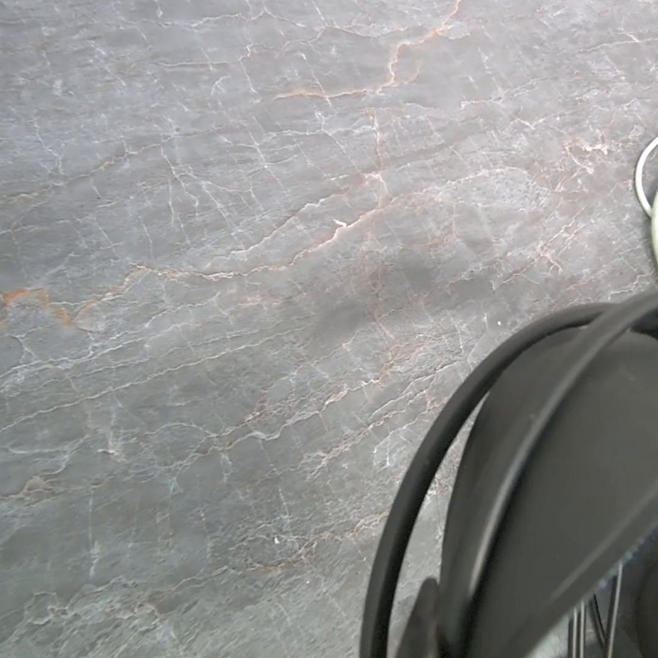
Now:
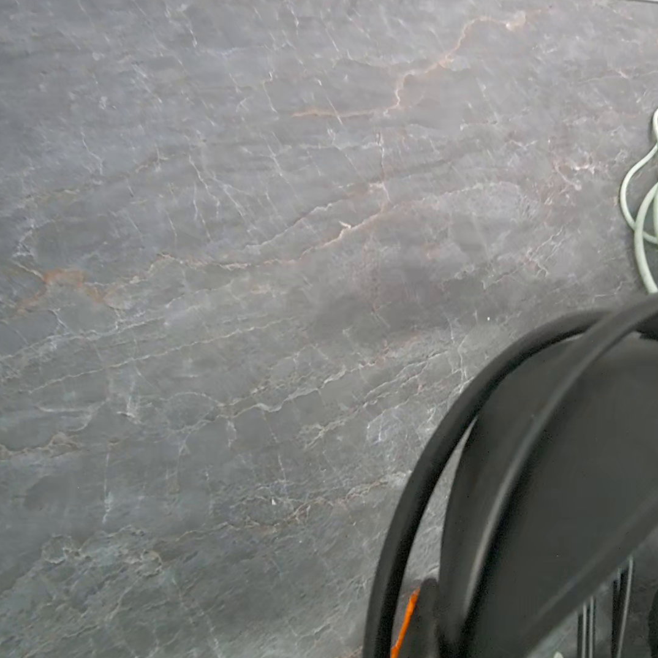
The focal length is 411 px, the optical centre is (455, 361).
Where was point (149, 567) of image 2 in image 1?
[144, 621]
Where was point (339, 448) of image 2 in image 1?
[345, 476]
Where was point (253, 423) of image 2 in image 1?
[249, 453]
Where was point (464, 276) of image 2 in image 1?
[471, 276]
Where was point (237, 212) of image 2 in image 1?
[219, 213]
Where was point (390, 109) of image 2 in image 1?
[384, 86]
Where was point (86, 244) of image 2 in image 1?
[49, 257]
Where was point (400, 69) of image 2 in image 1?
[393, 38]
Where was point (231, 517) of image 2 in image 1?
[232, 560]
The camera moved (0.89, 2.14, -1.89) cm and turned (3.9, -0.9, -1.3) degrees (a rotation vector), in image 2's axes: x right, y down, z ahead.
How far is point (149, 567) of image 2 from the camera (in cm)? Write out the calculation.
In image 1: (144, 621)
Lens distortion: small, but non-square pixels can throw off triangulation
Estimated depth ~ 17.7 cm
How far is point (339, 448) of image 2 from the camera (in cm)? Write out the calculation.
In image 1: (345, 476)
Lens distortion: small, but non-square pixels can throw off triangulation
Estimated depth ~ 21.2 cm
